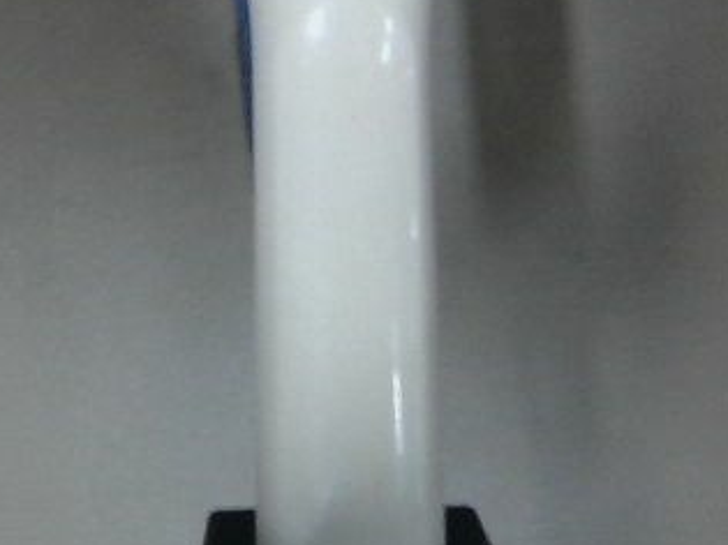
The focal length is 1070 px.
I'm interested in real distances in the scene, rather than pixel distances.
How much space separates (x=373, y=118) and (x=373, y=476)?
0.042m

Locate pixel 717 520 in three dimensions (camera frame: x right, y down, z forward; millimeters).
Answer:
(85, 59, 273)

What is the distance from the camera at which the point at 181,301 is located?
0.913 ft

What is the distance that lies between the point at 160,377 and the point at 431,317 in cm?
16.4

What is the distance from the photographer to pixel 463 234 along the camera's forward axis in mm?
266

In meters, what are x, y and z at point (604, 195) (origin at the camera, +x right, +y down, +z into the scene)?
(0.056, -0.019, 0.260)

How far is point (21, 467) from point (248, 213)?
98 mm

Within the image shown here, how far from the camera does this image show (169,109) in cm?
26.8

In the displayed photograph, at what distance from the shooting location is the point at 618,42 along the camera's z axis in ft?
0.827

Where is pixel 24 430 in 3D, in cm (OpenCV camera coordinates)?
(-9.3, 4.4, 29.1)

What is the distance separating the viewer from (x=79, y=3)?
10.44 inches

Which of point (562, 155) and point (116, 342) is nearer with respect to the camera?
point (562, 155)

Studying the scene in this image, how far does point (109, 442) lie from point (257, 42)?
0.588 ft

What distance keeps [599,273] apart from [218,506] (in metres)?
0.116

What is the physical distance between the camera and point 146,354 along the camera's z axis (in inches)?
11.12

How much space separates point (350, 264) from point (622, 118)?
0.146 metres

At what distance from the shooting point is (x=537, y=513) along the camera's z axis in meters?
0.278

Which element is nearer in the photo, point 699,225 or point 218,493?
point 699,225

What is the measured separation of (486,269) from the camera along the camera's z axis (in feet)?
0.875

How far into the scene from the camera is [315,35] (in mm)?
129

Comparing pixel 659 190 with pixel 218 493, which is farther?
pixel 218 493
